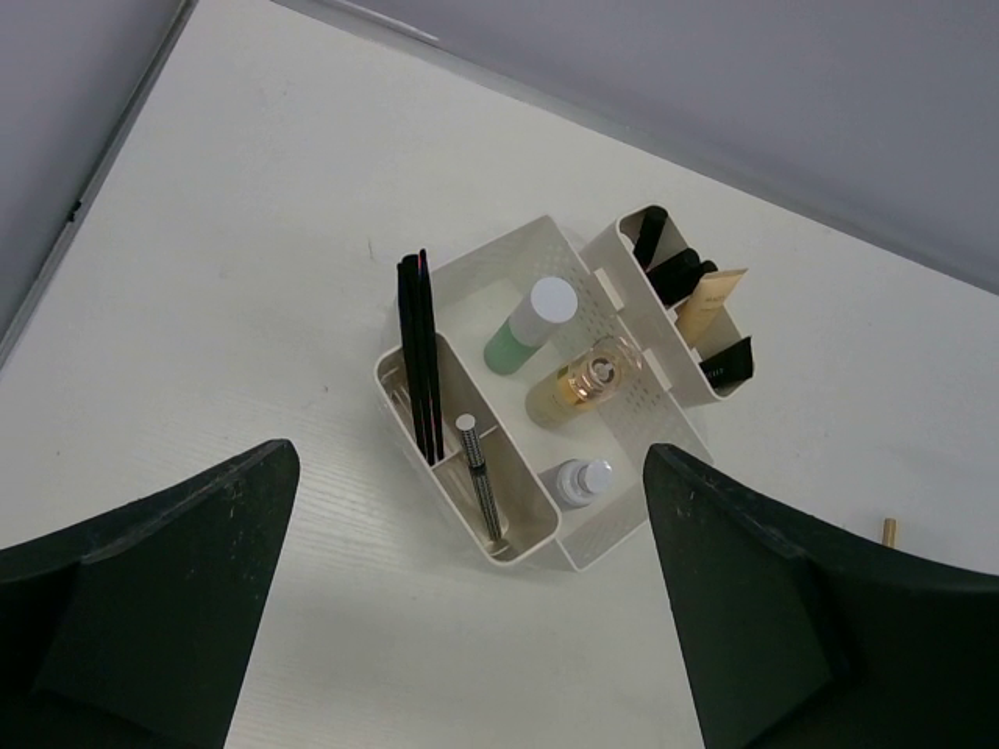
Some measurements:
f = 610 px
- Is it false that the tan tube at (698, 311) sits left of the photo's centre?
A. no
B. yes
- B
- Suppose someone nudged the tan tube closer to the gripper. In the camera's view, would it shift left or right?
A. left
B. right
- A
